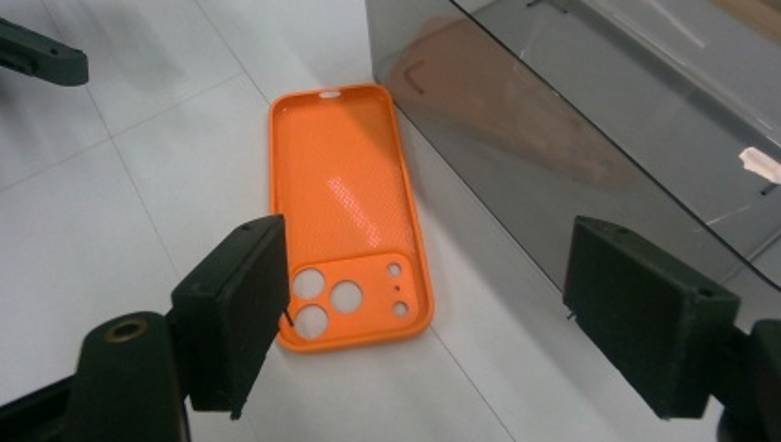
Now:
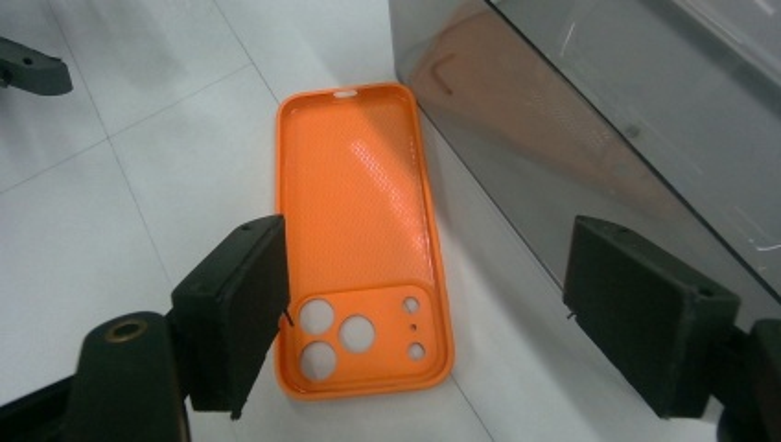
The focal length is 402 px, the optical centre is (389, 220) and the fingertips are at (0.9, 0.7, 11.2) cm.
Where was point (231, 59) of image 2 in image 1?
[225, 68]
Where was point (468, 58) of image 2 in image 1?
[437, 64]
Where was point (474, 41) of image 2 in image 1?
[441, 50]
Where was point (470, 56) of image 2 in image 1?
[438, 62]
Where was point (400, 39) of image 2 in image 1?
[376, 49]
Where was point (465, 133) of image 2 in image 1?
[436, 122]
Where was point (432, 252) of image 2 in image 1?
[412, 225]
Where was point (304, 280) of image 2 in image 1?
[297, 253]
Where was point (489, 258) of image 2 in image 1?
[462, 229]
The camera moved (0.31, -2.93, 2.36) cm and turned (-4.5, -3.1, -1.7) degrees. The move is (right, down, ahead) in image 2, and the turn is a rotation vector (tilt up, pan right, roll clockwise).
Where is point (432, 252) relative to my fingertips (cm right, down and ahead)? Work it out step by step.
Same point in image 1: (412, 225)
Lens distortion: small
With the camera's turn undone = (412, 225) rotated by (4.5, 3.1, 1.7) degrees = (434, 194)
Parallax in y = 194 − 252 = -58 px
Pixels from centre = 194 − 220 = -26 px
Depth = (focal length × move down − pixels from centre × move ahead) ÷ parallax = (402 × (-2.93) − (-26) × 2.36) ÷ (-58) = (-1177.86 − (-61.36)) ÷ (-58) = -1116.5 ÷ (-58) = 19.2 cm
Right of the camera = (x − centre x) × depth ÷ focal length = (432 − 389) × 19.2 ÷ 402 = 2.1 cm
Down from the camera = (y − centre y) × depth ÷ focal length = (252 − 220) × 19.2 ÷ 402 = 1.5 cm
From the fingertips = (right, down, depth) − fingertips = (2.1, 1.5, 19.2) − (0.9, 0.7, 11.2) = (1.2, 0.8, 8.0) cm
Between the fingers? no
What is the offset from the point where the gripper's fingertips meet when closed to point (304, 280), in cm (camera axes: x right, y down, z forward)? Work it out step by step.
Same point in image 1: (297, 253)
Lens distortion: small
With the camera's turn undone = (297, 253) rotated by (4.5, 3.1, 1.7) degrees = (319, 219)
Parallax in y = 219 − 280 = -61 px
Pixels from centre = 219 − 220 = -1 px
Depth = (focal length × move down − pixels from centre × move ahead) ÷ parallax = (402 × (-2.93) − (-1) × 2.36) ÷ (-61) = (-1177.86 − (-2.36)) ÷ (-61) = -1175.5 ÷ (-61) = 19.3 cm
Right of the camera = (x − centre x) × depth ÷ focal length = (304 − 389) × 19.3 ÷ 402 = -4.1 cm
Down from the camera = (y − centre y) × depth ÷ focal length = (280 − 220) × 19.3 ÷ 402 = 2.9 cm
From the fingertips = (right, down, depth) − fingertips = (-4.1, 2.9, 19.3) − (0.9, 0.7, 11.2) = (-5.0, 2.2, 8.1) cm
Between the fingers? no
